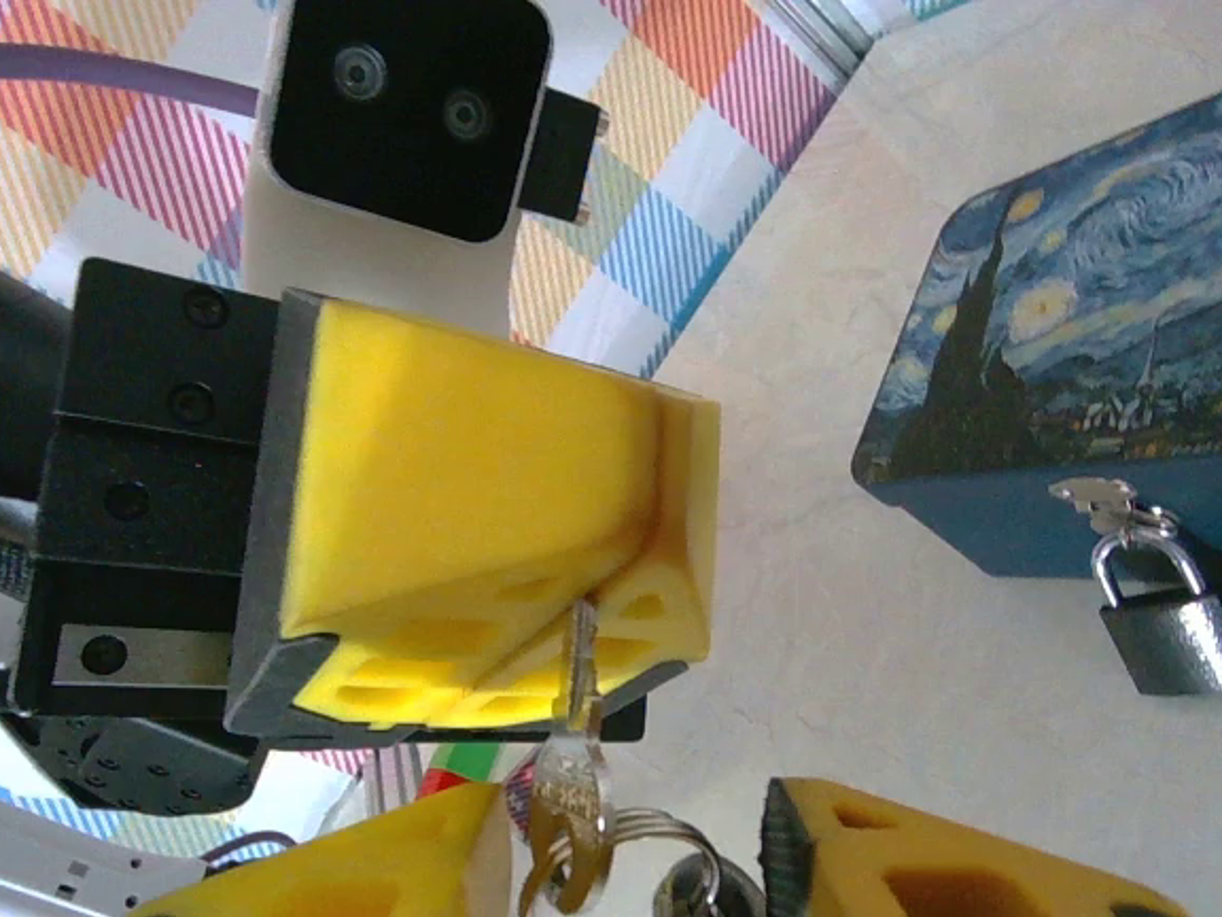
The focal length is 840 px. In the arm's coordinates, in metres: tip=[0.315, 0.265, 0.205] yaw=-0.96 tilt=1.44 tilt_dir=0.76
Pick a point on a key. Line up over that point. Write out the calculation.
Key: at (575, 744)
Spot straight below the gripper: (637, 826)
Offset right in the image ~ 0.005 m (measured parallel to the ground, though from here the point appears left of the landing spot)
Offset up in the image ~ 0.003 m
Image right, in the arm's axes = (cos(yaw), sin(yaw)) = (cos(-0.96), sin(-0.96)) = (0.574, -0.819)
Image up, in the arm's axes = (-sin(yaw), cos(yaw)) = (0.819, 0.574)
Move = offset right * image right + offset up * image up = 0.005 * (0.574, -0.819) + 0.003 * (0.819, 0.574) = (0.005, -0.002) m
New position = tip + move = (0.315, 0.265) + (0.005, -0.002) = (0.320, 0.263) m
Length of the move = sqrt(0.005**2 + (-0.002)**2) = 0.005 m
Lined up already (within 0.02 m)? 0.005 < 0.02, so yes
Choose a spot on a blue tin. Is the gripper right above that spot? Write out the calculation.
Blue tin: at (1102, 319)
Spot straight below the gripper: (637, 826)
Offset right in the image ~ 0.077 m
Offset up in the image ~ 0.167 m
Image right, in the arm's axes = (cos(yaw), sin(yaw)) = (cos(-0.96), sin(-0.96)) = (0.574, -0.819)
Image up, in the arm's axes = (-sin(yaw), cos(yaw)) = (0.819, 0.574)
Move = offset right * image right + offset up * image up = 0.077 * (0.574, -0.819) + 0.167 * (0.819, 0.574) = (0.181, 0.033) m
New position = tip + move = (0.315, 0.265) + (0.181, 0.033) = (0.496, 0.298) m
Length of the move = sqrt(0.181**2 + 0.033**2) = 0.184 m
Lined up (within 0.02 m)? 0.184 >= 0.02, so no
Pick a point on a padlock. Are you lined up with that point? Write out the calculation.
Padlock: at (1170, 620)
Spot straight below the gripper: (637, 826)
Offset right in the image ~ 0.040 m
Offset up in the image ~ 0.109 m
Image right, in the arm's axes = (cos(yaw), sin(yaw)) = (cos(-0.96), sin(-0.96)) = (0.574, -0.819)
Image up, in the arm's axes = (-sin(yaw), cos(yaw)) = (0.819, 0.574)
Move = offset right * image right + offset up * image up = 0.040 * (0.574, -0.819) + 0.109 * (0.819, 0.574) = (0.112, 0.030) m
New position = tip + move = (0.315, 0.265) + (0.112, 0.030) = (0.427, 0.295) m
Length of the move = sqrt(0.112**2 + 0.030**2) = 0.116 m
Lined up (within 0.02 m)? 0.116 >= 0.02, so no
